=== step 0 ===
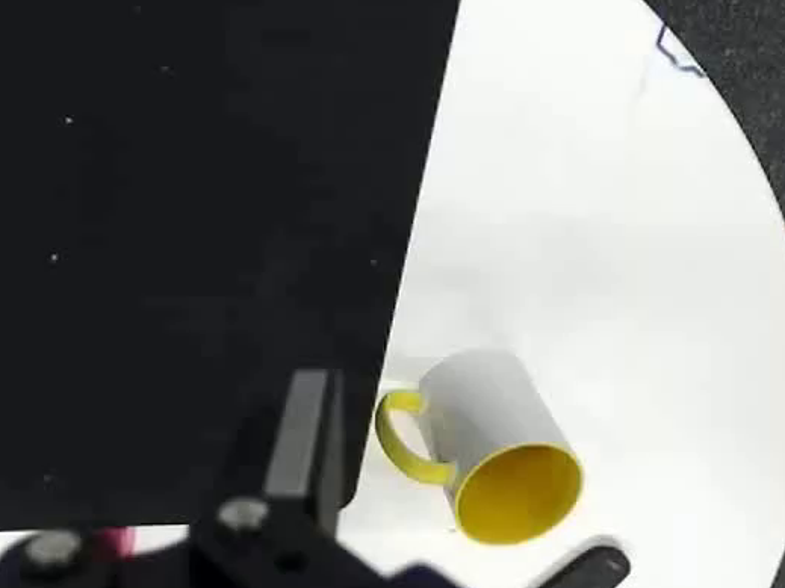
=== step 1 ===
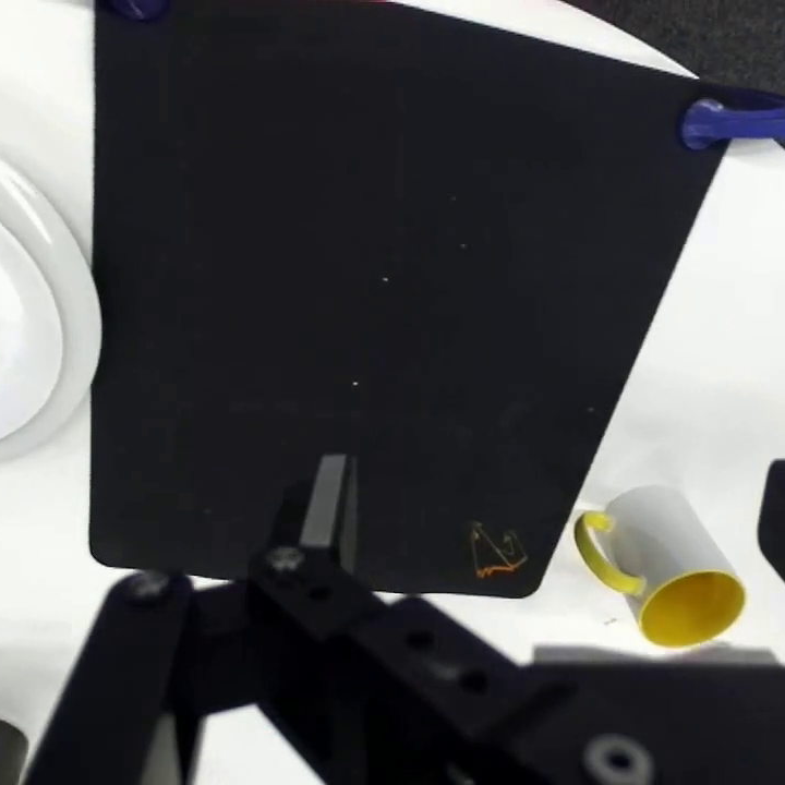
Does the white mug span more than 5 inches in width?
no
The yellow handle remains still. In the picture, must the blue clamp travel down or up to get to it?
down
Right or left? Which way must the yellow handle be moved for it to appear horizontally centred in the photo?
left
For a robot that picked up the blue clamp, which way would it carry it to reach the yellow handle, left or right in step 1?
left
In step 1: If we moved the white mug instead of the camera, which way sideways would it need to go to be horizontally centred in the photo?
left
